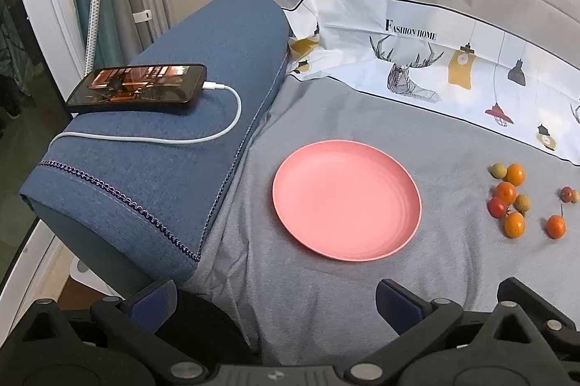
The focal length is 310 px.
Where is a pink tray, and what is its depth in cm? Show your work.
Position in the image: (344, 198)
Opposite edges: (273, 182), (420, 219)
Apparent size = √((420 - 273)² + (219 - 182)²) = 152 px
True size ≈ 19.3 cm
Distance from the camera = focal length · true size / apparent size = 310 · 19.3 / 152 = 39.4 cm
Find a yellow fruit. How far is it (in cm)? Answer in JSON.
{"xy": [498, 170], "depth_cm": 42.0}
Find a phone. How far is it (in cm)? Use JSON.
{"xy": [159, 88], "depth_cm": 28.5}
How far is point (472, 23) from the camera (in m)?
0.48
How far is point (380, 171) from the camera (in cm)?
41.9
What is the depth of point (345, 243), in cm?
35.9
